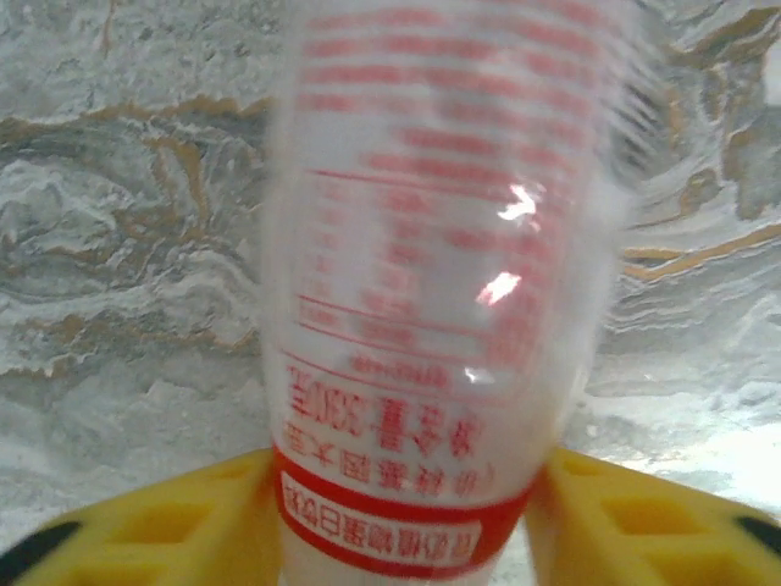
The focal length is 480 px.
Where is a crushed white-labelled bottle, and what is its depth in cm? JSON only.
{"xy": [441, 226], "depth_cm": 8.4}
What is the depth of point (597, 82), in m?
0.10
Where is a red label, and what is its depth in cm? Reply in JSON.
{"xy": [388, 537], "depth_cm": 7.5}
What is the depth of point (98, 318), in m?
0.11
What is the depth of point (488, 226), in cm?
8.6
